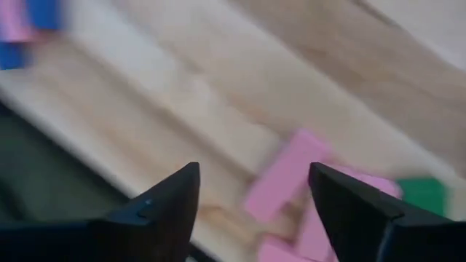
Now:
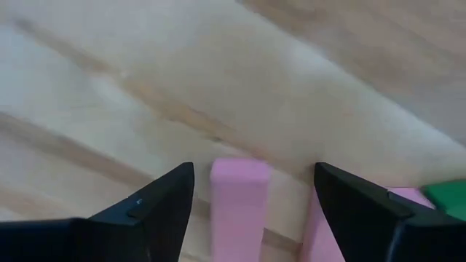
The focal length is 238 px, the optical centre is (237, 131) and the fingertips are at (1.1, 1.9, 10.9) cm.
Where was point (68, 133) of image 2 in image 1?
[172, 110]
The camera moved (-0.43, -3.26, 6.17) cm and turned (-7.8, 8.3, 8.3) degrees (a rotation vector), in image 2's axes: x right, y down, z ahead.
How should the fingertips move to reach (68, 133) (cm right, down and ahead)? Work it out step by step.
In image 1: (172, 110)
Lens distortion: small
Without the rotation = (172, 110) rotated by (7.8, -8.3, -8.3) degrees = (126, 88)
Parallax in x = 126 - 68 = 58 px
Pixels from centre = 126 - 237 = -111 px
Depth = (focal length × move right - pixels from centre × move ahead) / parallax = (238 × (-0.43) - (-111) × 6.17) / 58 = (-102.34 - (-684.87)) / 58 = 582.53 / 58 = 10.0 cm
Right of the camera = (x - centre x) × depth / focal length = (68 - 237) × 10.0 / 238 = -7.1 cm
Down from the camera = (y - centre y) × depth / focal length = (133 - 131) × 10.0 / 238 = 0.1 cm
Offset = (right, down, depth) - fingertips = (-7.1, 0.1, 10.0) - (1.1, 1.9, 10.9) = (-8.2, -1.8, -0.9) cm
Is that point where the fingertips would close? no
